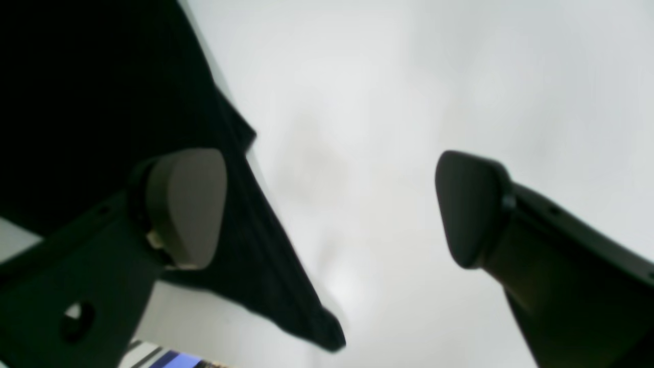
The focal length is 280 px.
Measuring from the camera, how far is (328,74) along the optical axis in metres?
0.248

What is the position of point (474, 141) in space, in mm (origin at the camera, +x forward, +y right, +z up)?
(237, 124, 36)

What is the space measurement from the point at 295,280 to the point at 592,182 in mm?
264

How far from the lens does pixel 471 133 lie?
237 millimetres

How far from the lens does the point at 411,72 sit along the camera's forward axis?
0.239 metres

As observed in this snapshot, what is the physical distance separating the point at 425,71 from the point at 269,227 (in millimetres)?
193

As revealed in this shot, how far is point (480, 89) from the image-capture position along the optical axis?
23.4 cm

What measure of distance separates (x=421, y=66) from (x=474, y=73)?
0.044 meters

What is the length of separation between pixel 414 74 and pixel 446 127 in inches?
2.06

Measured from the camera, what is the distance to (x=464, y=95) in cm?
23.5

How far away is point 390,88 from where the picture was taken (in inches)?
9.51

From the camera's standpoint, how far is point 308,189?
10.07 inches

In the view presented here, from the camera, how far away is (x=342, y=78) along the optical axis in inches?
9.71

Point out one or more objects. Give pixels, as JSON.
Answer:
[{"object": "t-shirt", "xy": [101, 77]}]

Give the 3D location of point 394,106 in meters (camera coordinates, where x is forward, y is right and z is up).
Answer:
(0.242, 0.057, 0.067)
